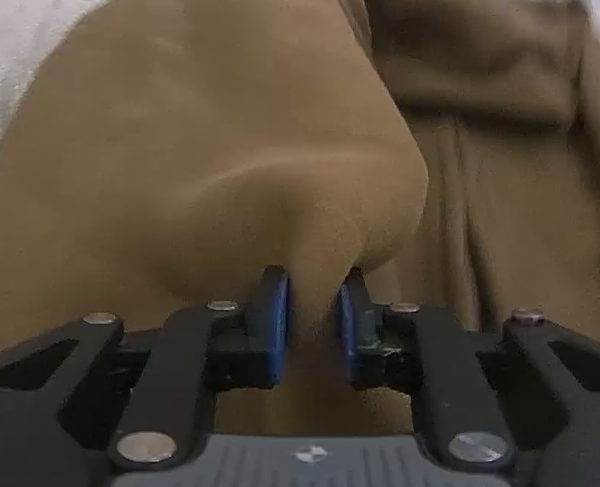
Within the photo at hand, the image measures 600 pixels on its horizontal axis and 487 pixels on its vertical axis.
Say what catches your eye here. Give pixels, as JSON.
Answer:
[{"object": "jacket", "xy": [181, 114]}]

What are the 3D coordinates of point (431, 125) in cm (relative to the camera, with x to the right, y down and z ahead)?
(9.7, -8.5, 40.0)

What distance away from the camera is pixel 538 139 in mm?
422

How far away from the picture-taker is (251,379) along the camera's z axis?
100 mm

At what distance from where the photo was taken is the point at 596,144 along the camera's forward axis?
401 mm

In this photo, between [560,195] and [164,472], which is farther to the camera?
[560,195]

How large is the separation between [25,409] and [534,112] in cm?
42.4

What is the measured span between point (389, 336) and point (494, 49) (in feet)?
1.127

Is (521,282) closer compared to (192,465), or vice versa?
(192,465)

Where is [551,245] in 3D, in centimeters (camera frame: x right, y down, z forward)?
(16.4, 0.5, 34.3)

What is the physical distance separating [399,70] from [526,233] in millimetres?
149

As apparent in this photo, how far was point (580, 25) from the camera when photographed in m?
0.540

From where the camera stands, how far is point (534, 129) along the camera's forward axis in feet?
1.400

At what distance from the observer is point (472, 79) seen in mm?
394

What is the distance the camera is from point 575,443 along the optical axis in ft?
0.204

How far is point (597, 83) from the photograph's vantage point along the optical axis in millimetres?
403

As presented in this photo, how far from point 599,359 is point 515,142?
1.208 ft

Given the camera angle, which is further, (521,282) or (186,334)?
(521,282)
